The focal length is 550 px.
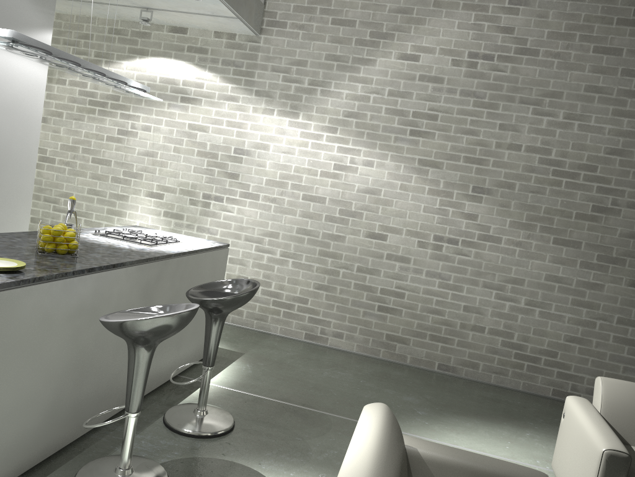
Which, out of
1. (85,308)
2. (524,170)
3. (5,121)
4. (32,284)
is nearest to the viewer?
(32,284)

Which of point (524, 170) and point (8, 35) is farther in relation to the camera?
point (524, 170)

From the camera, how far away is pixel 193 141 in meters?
5.81

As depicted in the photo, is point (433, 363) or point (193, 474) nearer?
point (193, 474)

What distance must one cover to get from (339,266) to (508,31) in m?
2.72

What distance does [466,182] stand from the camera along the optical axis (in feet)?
17.2

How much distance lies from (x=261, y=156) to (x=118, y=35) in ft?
6.83

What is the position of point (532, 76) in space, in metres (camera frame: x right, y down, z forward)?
(1.98, -1.49, 5.06)

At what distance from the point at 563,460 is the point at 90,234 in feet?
11.3

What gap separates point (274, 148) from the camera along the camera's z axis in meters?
5.62

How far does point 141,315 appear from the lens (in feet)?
8.95

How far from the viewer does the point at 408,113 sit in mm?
5318

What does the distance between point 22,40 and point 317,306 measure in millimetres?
3561

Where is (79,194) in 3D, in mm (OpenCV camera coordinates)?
(-2650, -487, 6129)

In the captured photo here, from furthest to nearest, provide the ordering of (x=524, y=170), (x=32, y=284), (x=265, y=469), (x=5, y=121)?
(x=524, y=170) > (x=5, y=121) > (x=265, y=469) > (x=32, y=284)

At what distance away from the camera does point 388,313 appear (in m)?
5.46

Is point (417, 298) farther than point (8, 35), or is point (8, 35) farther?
point (417, 298)

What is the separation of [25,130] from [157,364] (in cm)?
250

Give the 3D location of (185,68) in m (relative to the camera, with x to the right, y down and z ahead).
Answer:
(-1.39, -1.78, 5.78)

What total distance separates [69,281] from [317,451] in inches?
69.4

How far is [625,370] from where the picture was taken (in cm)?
503

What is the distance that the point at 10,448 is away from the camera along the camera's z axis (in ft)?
8.14

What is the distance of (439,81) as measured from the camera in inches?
206
